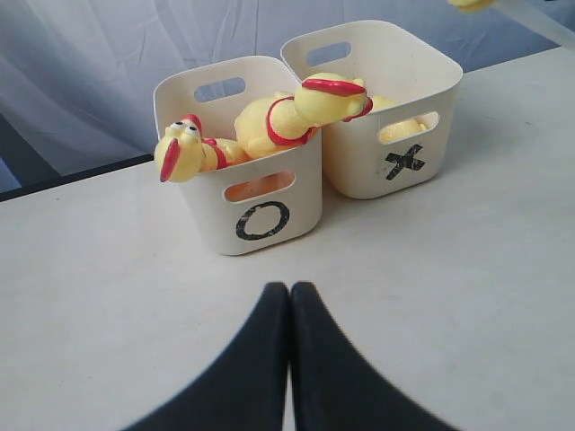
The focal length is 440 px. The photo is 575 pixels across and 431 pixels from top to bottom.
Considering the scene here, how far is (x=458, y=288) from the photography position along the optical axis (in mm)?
472

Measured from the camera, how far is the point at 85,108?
34.17 inches

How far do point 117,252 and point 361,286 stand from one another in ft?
1.029

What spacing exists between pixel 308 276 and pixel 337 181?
0.463 ft

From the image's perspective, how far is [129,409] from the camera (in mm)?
419

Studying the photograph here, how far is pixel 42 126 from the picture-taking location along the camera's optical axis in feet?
2.975

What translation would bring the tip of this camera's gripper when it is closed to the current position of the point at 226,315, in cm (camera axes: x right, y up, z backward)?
(-6.6, -9.9, -36.2)

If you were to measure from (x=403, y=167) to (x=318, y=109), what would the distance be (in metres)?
0.273

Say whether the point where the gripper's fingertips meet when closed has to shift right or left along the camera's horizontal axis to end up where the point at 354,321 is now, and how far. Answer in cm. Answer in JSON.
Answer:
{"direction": "right", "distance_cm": 6.9}

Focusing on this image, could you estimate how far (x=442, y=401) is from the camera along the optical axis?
1.280 feet

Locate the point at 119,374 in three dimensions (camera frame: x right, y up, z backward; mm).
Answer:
(-166, -179, -445)

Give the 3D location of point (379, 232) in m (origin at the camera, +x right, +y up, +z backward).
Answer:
(0.115, -0.045, -0.545)

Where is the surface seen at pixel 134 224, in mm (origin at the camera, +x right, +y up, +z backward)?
(-209, -40, -609)

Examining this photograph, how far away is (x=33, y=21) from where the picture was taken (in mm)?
704

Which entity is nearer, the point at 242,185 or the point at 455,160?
the point at 242,185

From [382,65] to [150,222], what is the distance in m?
0.419

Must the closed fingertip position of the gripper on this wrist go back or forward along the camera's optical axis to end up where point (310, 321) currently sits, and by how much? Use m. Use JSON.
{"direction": "back", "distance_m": 0.026}

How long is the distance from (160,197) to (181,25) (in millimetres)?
299

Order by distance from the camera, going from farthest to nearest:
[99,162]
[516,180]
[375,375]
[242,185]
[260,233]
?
[99,162]
[516,180]
[260,233]
[242,185]
[375,375]

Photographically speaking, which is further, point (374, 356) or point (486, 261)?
point (486, 261)

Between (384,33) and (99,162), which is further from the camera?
(99,162)

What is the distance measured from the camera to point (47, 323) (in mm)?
503

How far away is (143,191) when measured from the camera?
0.660 meters

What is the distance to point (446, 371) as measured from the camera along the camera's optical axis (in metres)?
0.410

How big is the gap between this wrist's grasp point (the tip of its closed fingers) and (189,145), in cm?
24.8

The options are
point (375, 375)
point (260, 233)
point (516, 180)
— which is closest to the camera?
point (375, 375)

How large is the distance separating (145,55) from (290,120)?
466mm
